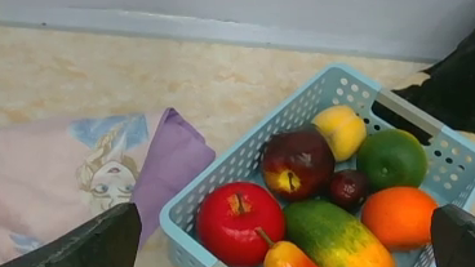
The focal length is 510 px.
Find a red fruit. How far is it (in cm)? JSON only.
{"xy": [238, 209], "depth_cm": 44.4}
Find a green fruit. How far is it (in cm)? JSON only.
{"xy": [393, 159], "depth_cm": 53.5}
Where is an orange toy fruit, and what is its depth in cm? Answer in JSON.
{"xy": [398, 213], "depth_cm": 47.8}
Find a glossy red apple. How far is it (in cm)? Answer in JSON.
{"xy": [297, 159], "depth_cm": 49.9}
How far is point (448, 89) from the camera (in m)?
0.591
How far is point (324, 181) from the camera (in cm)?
51.2
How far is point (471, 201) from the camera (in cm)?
49.0
